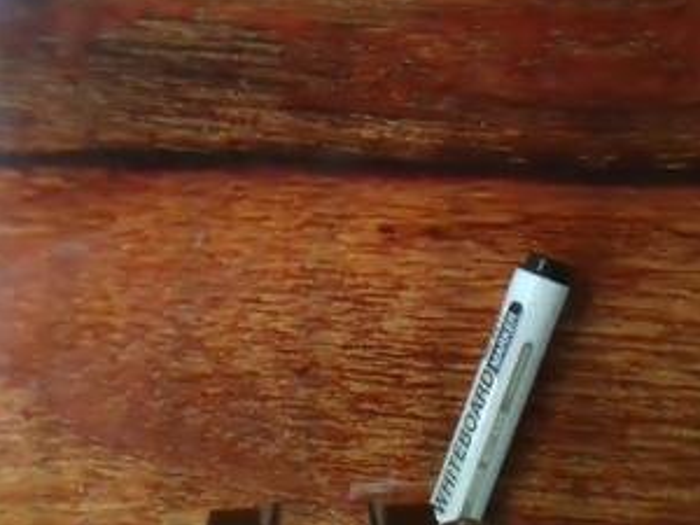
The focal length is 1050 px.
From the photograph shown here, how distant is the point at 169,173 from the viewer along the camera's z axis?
32.0cm

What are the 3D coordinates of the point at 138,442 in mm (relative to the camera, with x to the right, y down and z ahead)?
(-65, 55, 323)

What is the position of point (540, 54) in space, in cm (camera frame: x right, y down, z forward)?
(5.5, -6.0, 30.5)

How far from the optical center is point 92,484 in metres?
0.326

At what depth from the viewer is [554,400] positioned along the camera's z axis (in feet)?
1.009

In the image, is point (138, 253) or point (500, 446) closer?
point (500, 446)

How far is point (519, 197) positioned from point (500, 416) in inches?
2.50

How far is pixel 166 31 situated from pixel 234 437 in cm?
12.5

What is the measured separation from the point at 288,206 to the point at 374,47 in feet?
0.177

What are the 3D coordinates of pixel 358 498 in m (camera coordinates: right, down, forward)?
(0.002, 0.070, 0.315)

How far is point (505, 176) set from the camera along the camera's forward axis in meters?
0.308

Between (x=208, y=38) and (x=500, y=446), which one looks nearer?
(x=500, y=446)

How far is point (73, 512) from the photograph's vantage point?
327 mm

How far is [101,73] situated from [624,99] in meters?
0.157

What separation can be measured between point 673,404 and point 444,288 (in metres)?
0.072

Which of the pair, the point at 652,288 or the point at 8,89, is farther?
the point at 8,89

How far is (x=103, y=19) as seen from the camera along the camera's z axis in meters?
0.322

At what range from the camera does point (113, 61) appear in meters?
0.322

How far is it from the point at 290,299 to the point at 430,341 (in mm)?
44

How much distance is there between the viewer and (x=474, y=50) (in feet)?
1.010

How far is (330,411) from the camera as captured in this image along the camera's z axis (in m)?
0.316
